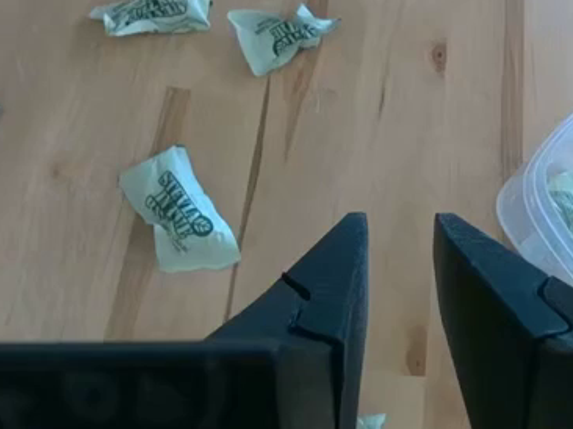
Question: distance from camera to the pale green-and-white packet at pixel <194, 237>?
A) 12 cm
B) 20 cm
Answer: B) 20 cm

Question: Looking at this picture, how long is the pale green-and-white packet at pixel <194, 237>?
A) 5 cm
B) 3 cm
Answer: A) 5 cm

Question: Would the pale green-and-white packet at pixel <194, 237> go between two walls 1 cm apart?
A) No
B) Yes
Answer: A) No

